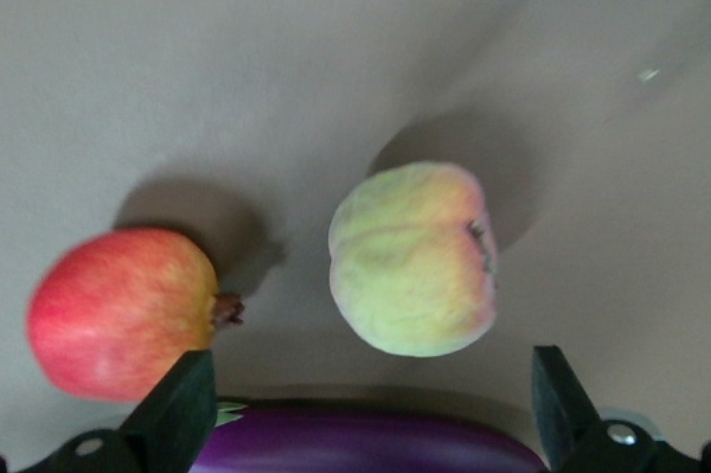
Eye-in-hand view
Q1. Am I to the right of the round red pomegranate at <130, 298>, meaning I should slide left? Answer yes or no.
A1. Yes.

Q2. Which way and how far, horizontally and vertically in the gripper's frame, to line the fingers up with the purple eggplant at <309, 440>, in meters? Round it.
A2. Left by 0.04 meters / down by 0.11 meters.

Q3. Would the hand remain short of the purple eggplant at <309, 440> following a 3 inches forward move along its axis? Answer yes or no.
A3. Yes.

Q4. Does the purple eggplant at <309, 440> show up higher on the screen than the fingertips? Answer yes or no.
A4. No.

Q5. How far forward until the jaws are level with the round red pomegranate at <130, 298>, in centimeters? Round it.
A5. 5 centimeters.

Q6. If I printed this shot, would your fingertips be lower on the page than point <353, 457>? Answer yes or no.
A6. No.

